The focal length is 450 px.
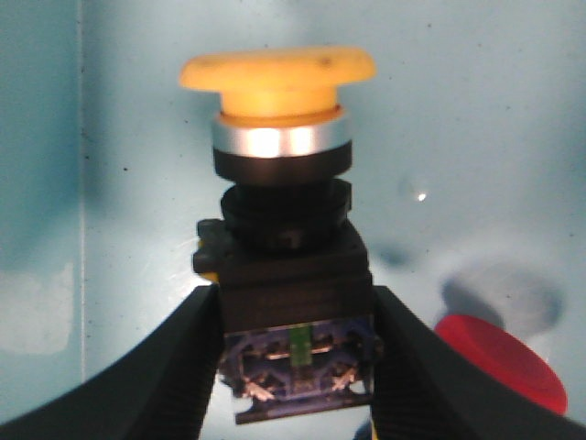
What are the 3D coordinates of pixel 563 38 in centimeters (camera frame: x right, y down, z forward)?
(8.5, -5.3, 14.2)

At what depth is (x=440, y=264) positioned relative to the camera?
6.31 inches

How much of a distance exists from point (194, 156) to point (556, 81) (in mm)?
121

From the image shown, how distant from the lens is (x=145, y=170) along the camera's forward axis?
0.160m

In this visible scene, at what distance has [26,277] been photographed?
0.455ft

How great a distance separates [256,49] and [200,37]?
0.019 m

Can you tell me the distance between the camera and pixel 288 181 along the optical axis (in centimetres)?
8.8

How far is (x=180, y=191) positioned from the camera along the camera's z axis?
16.1 cm

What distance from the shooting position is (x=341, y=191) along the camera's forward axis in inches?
3.99

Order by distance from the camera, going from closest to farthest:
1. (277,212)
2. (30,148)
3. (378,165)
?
(277,212)
(30,148)
(378,165)

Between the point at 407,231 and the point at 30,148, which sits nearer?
the point at 30,148

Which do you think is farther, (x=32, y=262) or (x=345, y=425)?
(x=345, y=425)

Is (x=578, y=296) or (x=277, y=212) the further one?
(x=578, y=296)

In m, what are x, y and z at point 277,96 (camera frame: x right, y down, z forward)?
(-0.002, -0.021, 0.085)

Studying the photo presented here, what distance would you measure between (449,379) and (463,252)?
93mm

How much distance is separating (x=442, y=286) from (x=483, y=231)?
0.079 feet

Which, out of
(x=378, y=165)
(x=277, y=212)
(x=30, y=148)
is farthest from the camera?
(x=378, y=165)

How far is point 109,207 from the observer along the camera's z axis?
164 millimetres

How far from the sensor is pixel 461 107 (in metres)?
0.149

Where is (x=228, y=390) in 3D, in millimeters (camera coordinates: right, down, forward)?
(-23, 68, 171)

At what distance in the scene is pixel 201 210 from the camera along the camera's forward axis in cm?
16.2

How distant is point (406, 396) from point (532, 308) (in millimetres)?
101
